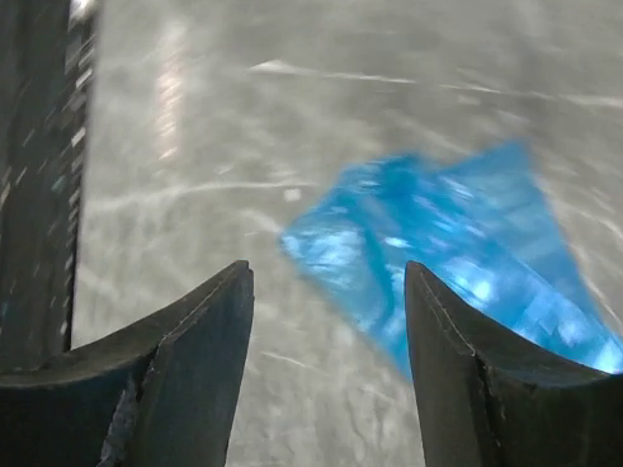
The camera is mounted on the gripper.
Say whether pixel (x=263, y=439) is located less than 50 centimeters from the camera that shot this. yes
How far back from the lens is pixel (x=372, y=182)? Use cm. 34.2
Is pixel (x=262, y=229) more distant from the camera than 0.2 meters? yes
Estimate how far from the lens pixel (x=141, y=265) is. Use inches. 13.0
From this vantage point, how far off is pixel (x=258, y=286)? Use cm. 33.6
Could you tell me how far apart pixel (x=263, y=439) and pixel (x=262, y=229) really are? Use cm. 13.9
